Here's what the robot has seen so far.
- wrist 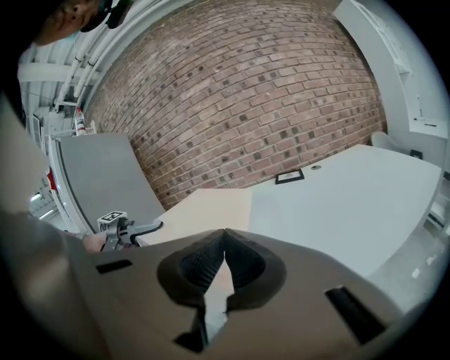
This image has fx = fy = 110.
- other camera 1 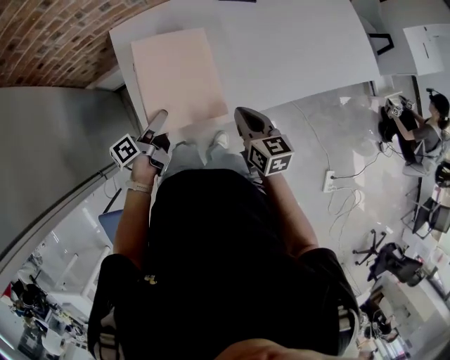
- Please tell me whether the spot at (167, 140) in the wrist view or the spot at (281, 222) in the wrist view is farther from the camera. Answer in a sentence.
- My answer is the spot at (167, 140) in the wrist view.
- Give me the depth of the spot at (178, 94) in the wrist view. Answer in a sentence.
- I'd say 55 centimeters.
